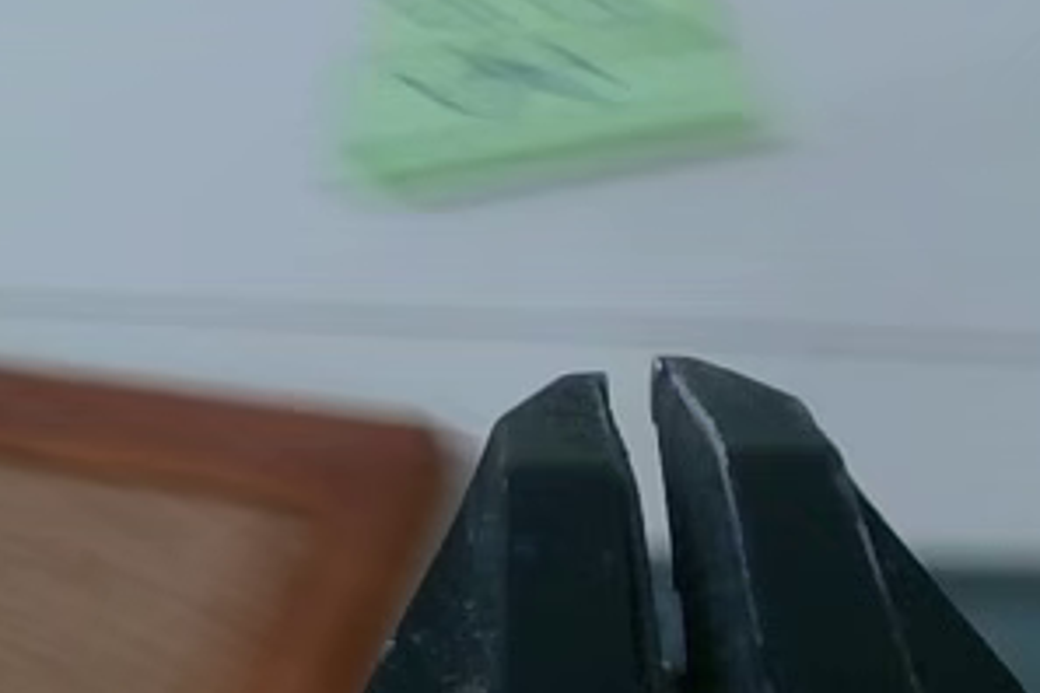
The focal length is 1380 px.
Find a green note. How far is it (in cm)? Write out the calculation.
Position in the image: (512, 68)
Edges: (350, 97), (727, 34)
Apparent size = sqrt((727 - 350)^2 + (97 - 34)^2) = 382 px
Real size: about 8.6 cm
Depth = focal length * real size / apparent size = 1380 * 8.6 / 382 = 31.1 cm
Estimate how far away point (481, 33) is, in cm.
32.3
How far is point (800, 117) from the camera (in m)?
0.286
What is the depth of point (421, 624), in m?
0.072
